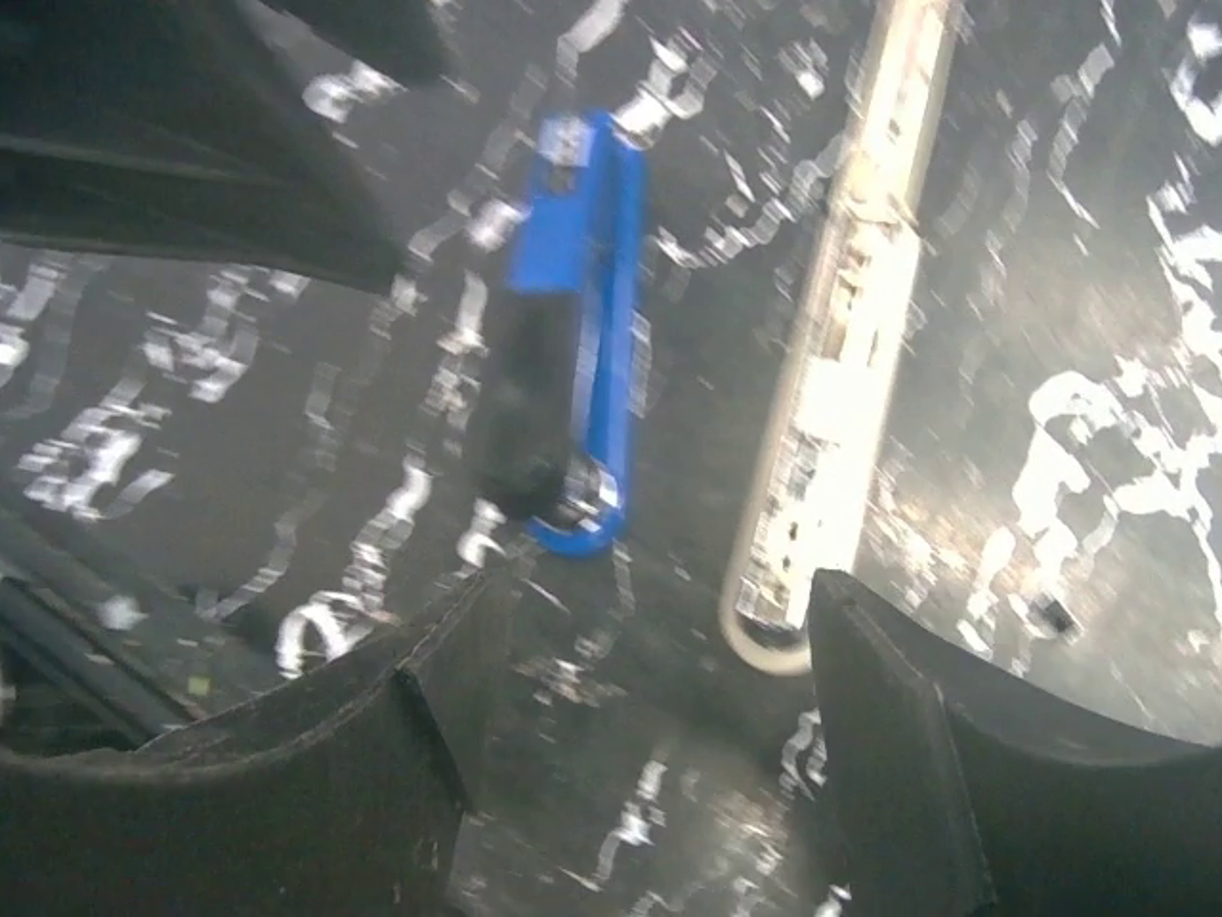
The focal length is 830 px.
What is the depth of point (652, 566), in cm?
28.1
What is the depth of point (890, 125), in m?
0.271
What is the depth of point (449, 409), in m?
0.311
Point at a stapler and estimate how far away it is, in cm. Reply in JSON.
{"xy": [552, 419], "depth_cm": 22.9}
